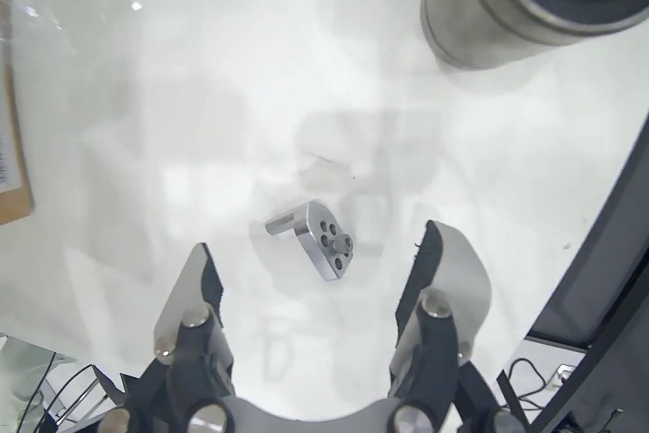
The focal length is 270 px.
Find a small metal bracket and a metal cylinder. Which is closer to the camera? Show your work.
Small metal bracket: pixel (319, 240), depth: about 13.5 cm
Metal cylinder: pixel (538, 3), depth: about 5.2 cm
Depths: 5.2 < 13.5
Answer: metal cylinder
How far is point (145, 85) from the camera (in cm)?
14.2
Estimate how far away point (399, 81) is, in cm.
12.1
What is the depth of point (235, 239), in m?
0.17
